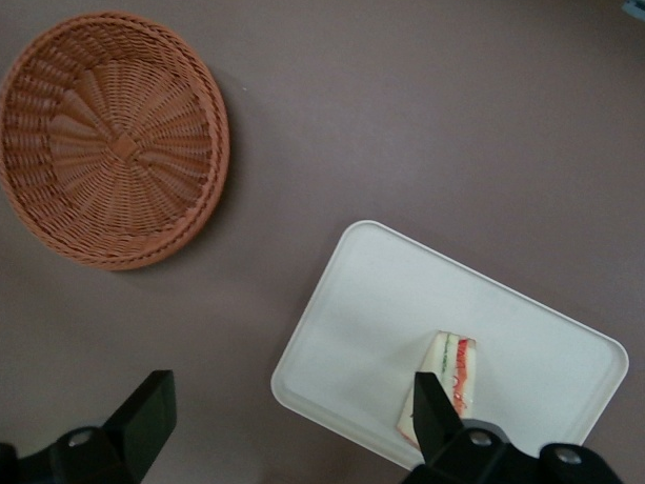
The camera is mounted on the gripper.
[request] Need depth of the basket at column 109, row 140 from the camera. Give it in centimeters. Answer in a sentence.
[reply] In this image, the depth of the basket at column 109, row 140 is roughly 51.5 cm.
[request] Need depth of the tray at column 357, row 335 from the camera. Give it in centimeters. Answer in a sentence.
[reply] In this image, the depth of the tray at column 357, row 335 is roughly 51.7 cm.
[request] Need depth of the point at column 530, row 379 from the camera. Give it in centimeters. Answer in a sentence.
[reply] In this image, the depth of the point at column 530, row 379 is roughly 49.9 cm.
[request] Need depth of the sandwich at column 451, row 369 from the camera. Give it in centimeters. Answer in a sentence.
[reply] In this image, the depth of the sandwich at column 451, row 369 is roughly 47.6 cm.
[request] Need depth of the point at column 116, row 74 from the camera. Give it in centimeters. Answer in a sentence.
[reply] In this image, the depth of the point at column 116, row 74 is roughly 50.9 cm.
